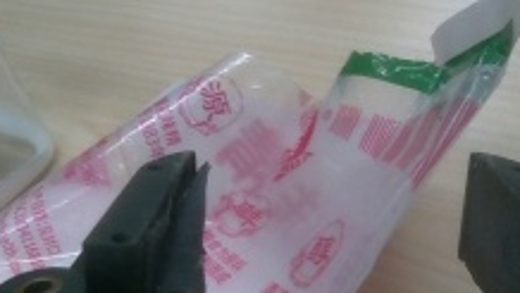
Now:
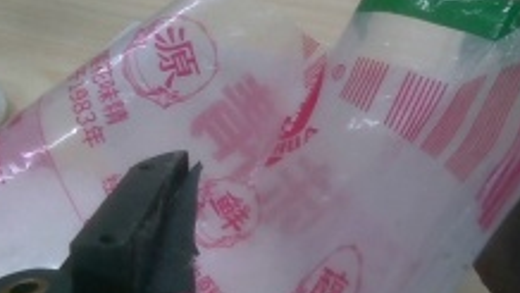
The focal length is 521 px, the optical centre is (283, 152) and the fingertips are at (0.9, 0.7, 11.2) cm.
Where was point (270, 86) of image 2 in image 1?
[274, 129]
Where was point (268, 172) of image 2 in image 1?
[275, 186]
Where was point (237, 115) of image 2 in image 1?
[250, 149]
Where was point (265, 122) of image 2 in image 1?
[271, 154]
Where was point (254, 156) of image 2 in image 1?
[263, 178]
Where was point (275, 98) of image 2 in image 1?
[277, 137]
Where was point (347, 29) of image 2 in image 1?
[332, 87]
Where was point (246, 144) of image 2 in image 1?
[257, 170]
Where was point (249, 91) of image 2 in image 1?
[258, 132]
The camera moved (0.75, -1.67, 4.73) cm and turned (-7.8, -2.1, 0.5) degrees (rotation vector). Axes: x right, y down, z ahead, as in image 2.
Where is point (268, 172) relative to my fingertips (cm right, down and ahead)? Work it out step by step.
In image 1: (275, 186)
Lens distortion: small
Without the rotation = (275, 186) rotated by (7.8, 2.1, -0.5) degrees = (294, 115)
Disparity in y = 115 - 172 = -57 px
Pixels from centre = 115 - 152 = -37 px
Depth = (focal length × move down - pixels from centre × move ahead) / disparity = (521 × (-1.67) - (-37) × 4.73) / (-57) = (-870.07 - (-175.01)) / (-57) = -695.06 / (-57) = 12.2 cm
Right of the camera = (x - centre x) × depth / focal length = (268 - 283) × 12.2 / 521 = -0.4 cm
Down from the camera = (y - centre y) × depth / focal length = (172 - 152) × 12.2 / 521 = 0.5 cm
From the fingertips = (right, down, depth) - fingertips = (-0.4, 0.5, 12.2) - (0.9, 0.7, 11.2) = (-1.3, -0.2, 1.0) cm
Is that point where the fingertips would close? maybe
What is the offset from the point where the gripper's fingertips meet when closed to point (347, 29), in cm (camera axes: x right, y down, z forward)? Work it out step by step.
In image 1: (332, 87)
Lens distortion: small
Without the rotation = (332, 87) rotated by (7.8, 2.1, -0.5) degrees = (352, 12)
Disparity in y = 12 - 29 = -17 px
Pixels from centre = 12 - 152 = -140 px
Depth = (focal length × move down - pixels from centre × move ahead) / disparity = (521 × (-1.67) - (-140) × 4.73) / (-17) = (-870.07 - (-662.2)) / (-17) = -207.87 / (-17) = 12.2 cm
Right of the camera = (x - centre x) × depth / focal length = (347 - 283) × 12.2 / 521 = 1.5 cm
Down from the camera = (y - centre y) × depth / focal length = (29 - 152) × 12.2 / 521 = -2.9 cm
From the fingertips = (right, down, depth) - fingertips = (1.5, -2.9, 12.2) - (0.9, 0.7, 11.2) = (0.6, -3.6, 1.0) cm
Is that point where the fingertips would close? no
